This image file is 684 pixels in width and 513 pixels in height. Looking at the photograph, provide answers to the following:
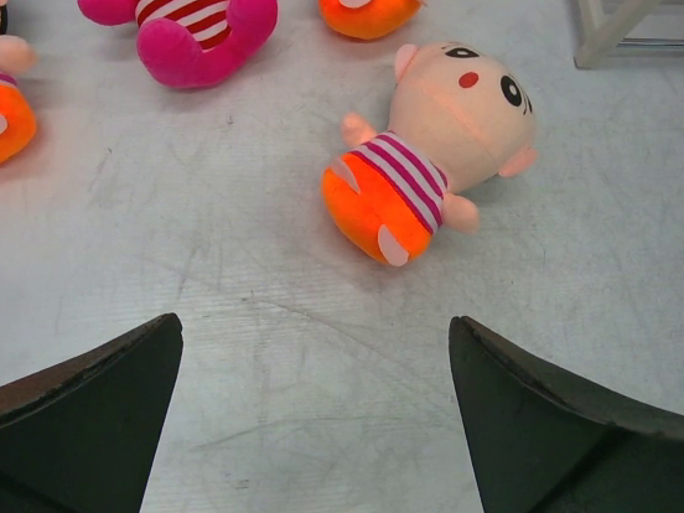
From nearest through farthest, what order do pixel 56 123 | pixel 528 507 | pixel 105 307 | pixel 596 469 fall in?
pixel 596 469 → pixel 528 507 → pixel 105 307 → pixel 56 123

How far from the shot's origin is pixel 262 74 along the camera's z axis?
1.338ft

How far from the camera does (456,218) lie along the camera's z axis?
0.334 meters

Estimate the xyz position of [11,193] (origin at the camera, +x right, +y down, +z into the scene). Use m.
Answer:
(-0.247, -0.047, 0.358)

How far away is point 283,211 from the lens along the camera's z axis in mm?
383

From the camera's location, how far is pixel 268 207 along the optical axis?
15.03 inches

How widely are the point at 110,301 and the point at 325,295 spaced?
157 millimetres

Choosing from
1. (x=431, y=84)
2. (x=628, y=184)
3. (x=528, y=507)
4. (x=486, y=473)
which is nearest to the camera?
(x=528, y=507)

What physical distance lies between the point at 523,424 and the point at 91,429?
0.083 metres

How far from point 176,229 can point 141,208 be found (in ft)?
0.102

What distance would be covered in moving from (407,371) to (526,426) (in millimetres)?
282

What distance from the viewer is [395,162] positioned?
1.071ft

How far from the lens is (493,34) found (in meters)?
0.449

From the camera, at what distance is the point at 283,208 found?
1.258 feet

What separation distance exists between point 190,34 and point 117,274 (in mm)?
180

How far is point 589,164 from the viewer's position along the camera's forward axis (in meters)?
0.430

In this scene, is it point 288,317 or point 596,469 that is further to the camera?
point 288,317

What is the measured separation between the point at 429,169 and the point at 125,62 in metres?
0.262

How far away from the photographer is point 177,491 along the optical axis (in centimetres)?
32.6

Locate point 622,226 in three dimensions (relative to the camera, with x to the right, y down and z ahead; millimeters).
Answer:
(241, -26, 420)

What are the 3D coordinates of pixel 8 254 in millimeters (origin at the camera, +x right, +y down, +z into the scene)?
(-243, -1, 347)

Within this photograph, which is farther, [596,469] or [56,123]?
[56,123]
